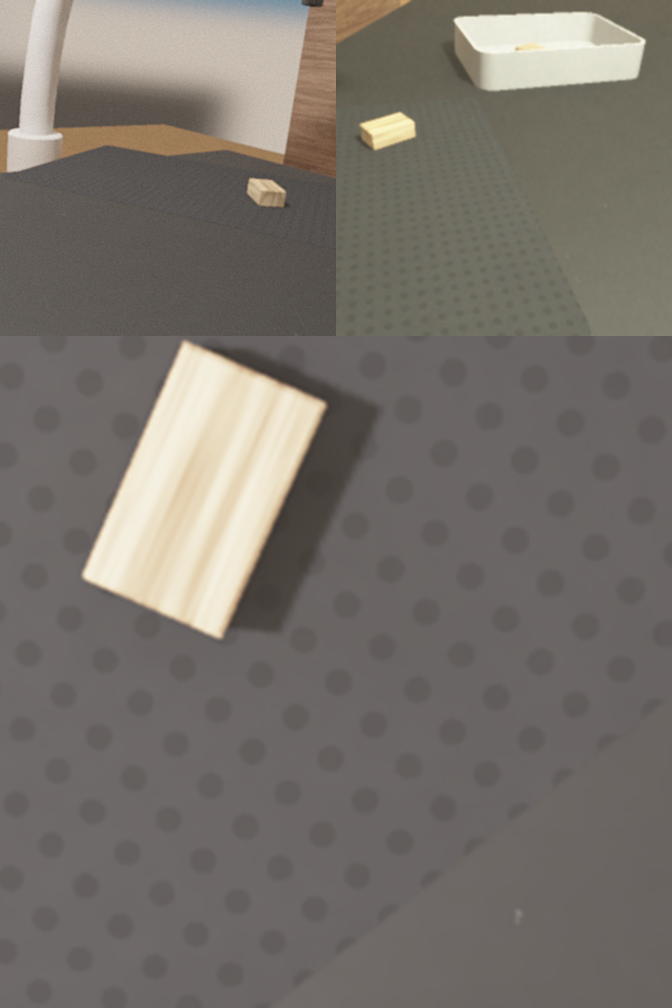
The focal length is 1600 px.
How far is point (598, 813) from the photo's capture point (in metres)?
0.383

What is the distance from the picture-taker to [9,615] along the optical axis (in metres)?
0.366

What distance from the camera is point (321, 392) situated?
1.197ft

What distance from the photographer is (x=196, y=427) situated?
34.2 cm

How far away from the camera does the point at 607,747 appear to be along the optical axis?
381 mm
